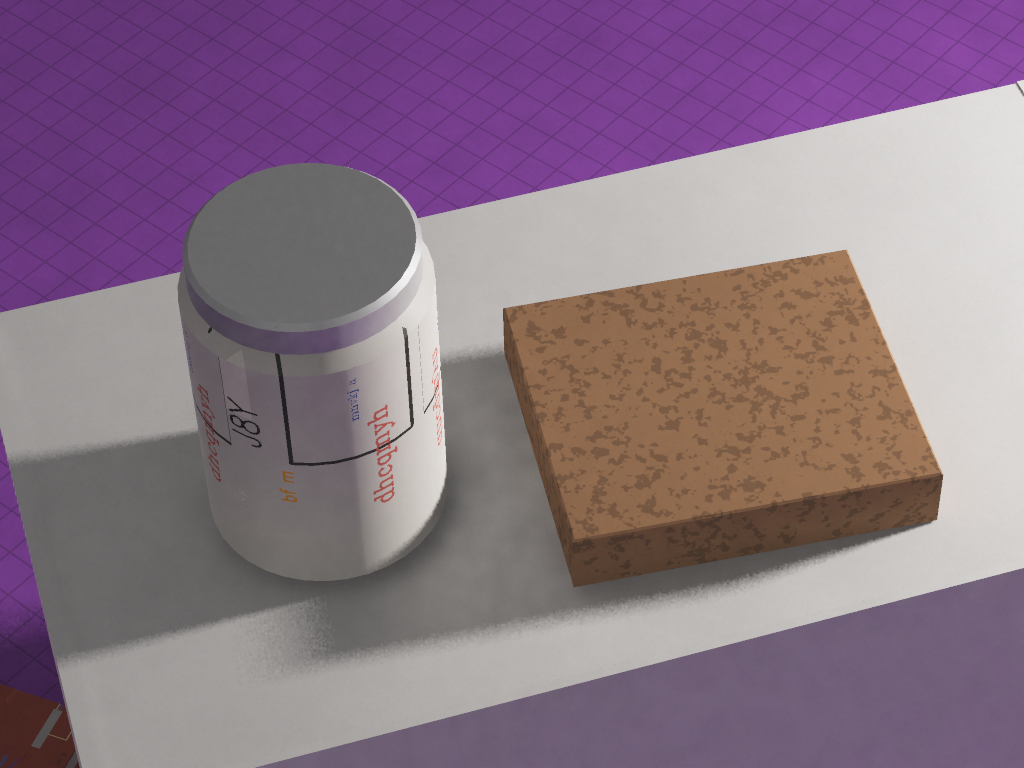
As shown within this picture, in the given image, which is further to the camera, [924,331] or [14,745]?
[14,745]

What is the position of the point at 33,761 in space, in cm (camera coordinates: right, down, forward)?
(-26.4, 20.8, 154.4)

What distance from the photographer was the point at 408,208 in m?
0.966

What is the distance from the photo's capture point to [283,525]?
1.001 meters

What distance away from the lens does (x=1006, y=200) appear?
3.798 ft

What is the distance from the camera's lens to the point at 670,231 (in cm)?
115.0

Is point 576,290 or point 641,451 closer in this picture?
point 641,451

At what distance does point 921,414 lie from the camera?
107.9 centimetres

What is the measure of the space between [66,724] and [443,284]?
53.5 centimetres

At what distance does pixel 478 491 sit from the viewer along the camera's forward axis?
3.468 feet

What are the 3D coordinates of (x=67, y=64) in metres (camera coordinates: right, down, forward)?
(-0.312, -0.225, 1.966)

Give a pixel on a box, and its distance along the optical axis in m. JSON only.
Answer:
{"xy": [717, 417], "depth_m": 1.043}

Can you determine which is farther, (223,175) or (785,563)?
(223,175)

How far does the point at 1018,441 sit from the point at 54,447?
1.212 ft

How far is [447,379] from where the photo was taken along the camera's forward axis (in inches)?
43.17

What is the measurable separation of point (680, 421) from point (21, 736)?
25.20 inches

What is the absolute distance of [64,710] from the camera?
5.143ft

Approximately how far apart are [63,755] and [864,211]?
24.42 inches
